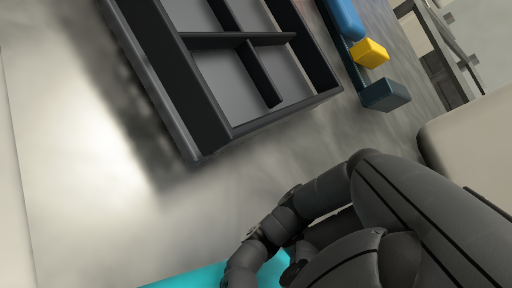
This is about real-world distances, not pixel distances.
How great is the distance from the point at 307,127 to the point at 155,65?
0.162 m

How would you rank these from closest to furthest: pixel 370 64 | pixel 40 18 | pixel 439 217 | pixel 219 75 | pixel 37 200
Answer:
pixel 439 217 → pixel 37 200 → pixel 40 18 → pixel 219 75 → pixel 370 64

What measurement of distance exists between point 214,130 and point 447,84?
3.547 m

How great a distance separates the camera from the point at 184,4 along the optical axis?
24.2 centimetres

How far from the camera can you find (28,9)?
0.163 metres

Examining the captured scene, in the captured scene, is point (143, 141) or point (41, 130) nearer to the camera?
point (41, 130)

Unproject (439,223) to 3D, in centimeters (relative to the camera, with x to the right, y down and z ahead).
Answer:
(3.6, 1.6, 7.4)

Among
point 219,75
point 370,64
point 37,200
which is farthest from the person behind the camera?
point 370,64

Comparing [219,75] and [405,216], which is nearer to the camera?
[405,216]

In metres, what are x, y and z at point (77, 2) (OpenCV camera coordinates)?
(-0.089, -0.071, 0.186)

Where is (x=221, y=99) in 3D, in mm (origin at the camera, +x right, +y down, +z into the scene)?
(-21, -27, 226)

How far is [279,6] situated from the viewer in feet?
1.072

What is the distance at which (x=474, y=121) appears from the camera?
1.592ft

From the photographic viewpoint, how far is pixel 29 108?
144 mm

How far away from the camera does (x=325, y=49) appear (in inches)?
17.34

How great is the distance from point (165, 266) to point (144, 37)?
0.108 meters

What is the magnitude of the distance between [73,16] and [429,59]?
3638 mm

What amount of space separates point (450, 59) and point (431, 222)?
1049 millimetres

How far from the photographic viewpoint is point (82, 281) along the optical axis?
130 millimetres

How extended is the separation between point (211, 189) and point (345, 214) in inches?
3.34

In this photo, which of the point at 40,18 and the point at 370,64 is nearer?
the point at 40,18

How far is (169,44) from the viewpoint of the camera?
176mm

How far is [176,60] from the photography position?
177 millimetres
